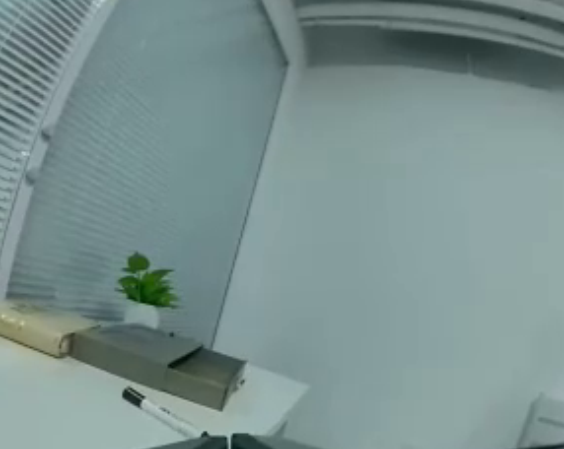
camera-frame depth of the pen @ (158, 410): ~30.2 cm
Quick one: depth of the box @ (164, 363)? ~40.2 cm
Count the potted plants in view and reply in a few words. One potted plant
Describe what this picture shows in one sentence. A tilted view of a white table by a window with blinds and a pale wall, holding a small green potted plant, box-like objects and a black-and-white marker, with dark gripper tips at the bottom edge.
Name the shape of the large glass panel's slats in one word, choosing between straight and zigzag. Straight
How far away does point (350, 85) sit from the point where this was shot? ~187.4 cm
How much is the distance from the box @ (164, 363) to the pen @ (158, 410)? ~10.5 cm
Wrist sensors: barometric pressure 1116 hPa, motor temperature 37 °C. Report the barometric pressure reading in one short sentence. The barometric pressure reads 1116 hPa.
